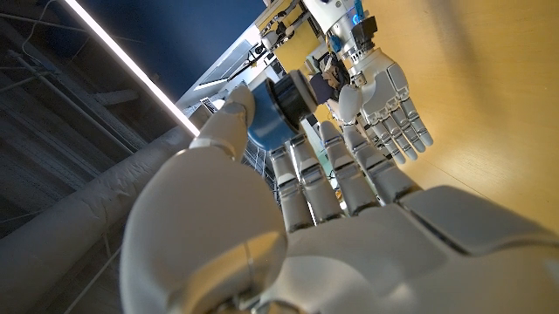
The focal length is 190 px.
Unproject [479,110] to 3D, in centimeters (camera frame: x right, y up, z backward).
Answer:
(40.9, 10.8, -39.9)

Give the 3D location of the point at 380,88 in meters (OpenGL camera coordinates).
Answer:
(0.182, 0.133, -0.355)

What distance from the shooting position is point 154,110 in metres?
3.373

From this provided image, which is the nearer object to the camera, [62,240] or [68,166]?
[62,240]

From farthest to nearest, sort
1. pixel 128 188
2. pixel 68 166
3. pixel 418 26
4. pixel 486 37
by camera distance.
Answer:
pixel 68 166
pixel 128 188
pixel 418 26
pixel 486 37

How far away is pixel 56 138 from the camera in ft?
7.268

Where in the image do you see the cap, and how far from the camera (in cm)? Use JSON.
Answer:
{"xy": [272, 111], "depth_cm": 12.3}

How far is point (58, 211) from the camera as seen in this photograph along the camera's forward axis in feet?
4.287

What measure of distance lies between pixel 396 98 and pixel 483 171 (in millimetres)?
351

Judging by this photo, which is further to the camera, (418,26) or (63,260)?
(63,260)

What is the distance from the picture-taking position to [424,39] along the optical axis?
41.7 centimetres

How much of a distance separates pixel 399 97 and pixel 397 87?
17mm

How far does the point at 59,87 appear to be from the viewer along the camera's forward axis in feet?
7.503

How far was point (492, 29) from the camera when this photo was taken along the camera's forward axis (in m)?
0.292

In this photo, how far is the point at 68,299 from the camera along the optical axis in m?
1.534

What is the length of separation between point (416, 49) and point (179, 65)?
386.8 cm

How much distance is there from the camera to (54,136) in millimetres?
2210

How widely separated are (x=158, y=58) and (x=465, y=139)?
13.789ft
